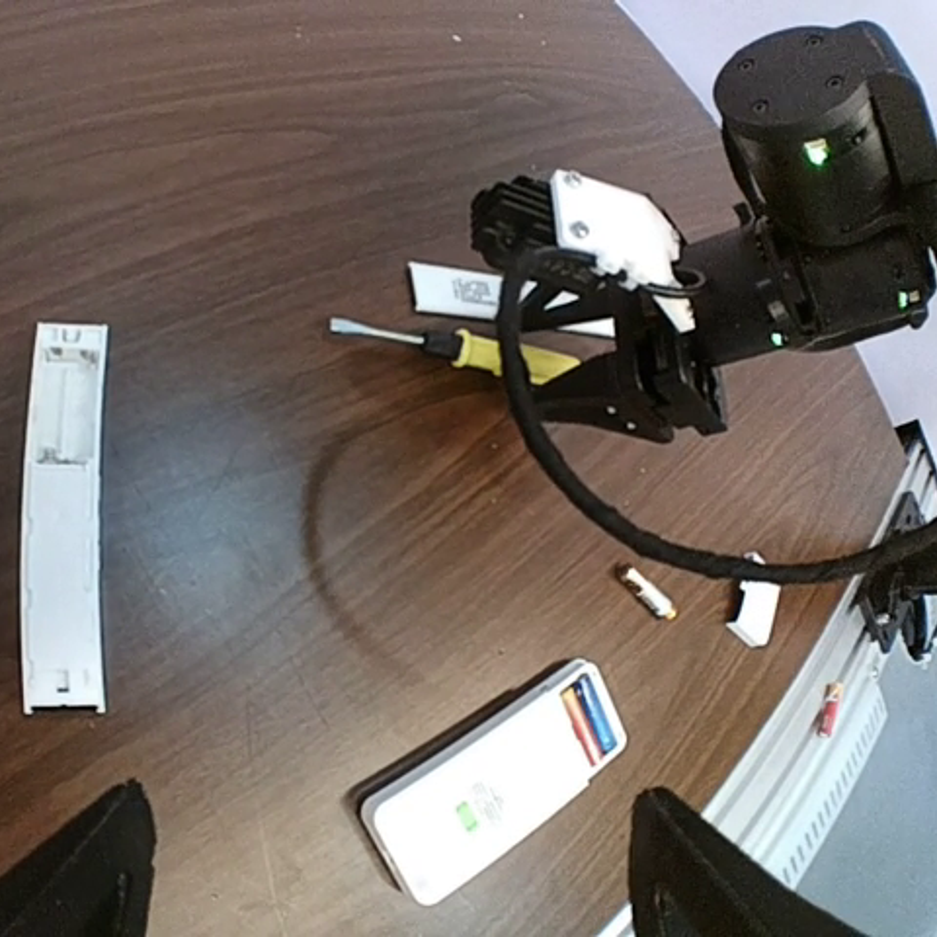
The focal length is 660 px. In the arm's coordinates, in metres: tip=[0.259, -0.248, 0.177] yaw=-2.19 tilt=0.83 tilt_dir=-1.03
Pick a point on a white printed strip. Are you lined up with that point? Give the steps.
White printed strip: at (448, 291)
Going straight down, the gripper lands at: (222, 744)
Gap right in the image ≈ 0.101 m
Gap up in the image ≈ 0.228 m
Image right, in the arm's axes = (cos(yaw), sin(yaw)) = (cos(-2.19), sin(-2.19)) = (-0.580, -0.814)
Image up, in the arm's axes = (-sin(yaw), cos(yaw)) = (0.814, -0.580)
Move = gap right × image right + gap up × image up = 0.101 × (-0.580, -0.814) + 0.228 × (0.814, -0.580) = (0.127, -0.214) m
Goal = tip + move = (0.259, -0.248) + (0.127, -0.214) = (0.386, -0.462) m
Length of the move = √(0.127² + (-0.214)²) = 0.249 m
Lined up (within 0.02 m)? 0.249 ≥ 0.02, so no
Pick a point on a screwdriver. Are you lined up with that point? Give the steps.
Screwdriver: at (465, 350)
Going straight down, the gripper lands at: (222, 744)
Gap right in the image ≈ 0.105 m
Gap up in the image ≈ 0.188 m
Image right, in the arm's axes = (cos(yaw), sin(yaw)) = (cos(-2.19), sin(-2.19)) = (-0.580, -0.814)
Image up, in the arm's axes = (-sin(yaw), cos(yaw)) = (0.814, -0.580)
Move = gap right × image right + gap up × image up = 0.105 × (-0.580, -0.814) + 0.188 × (0.814, -0.580) = (0.092, -0.195) m
Goal = tip + move = (0.259, -0.248) + (0.092, -0.195) = (0.351, -0.443) m
Length of the move = √(0.092² + (-0.195)²) = 0.216 m
Lined up (within 0.02 m)? 0.216 ≥ 0.02, so no
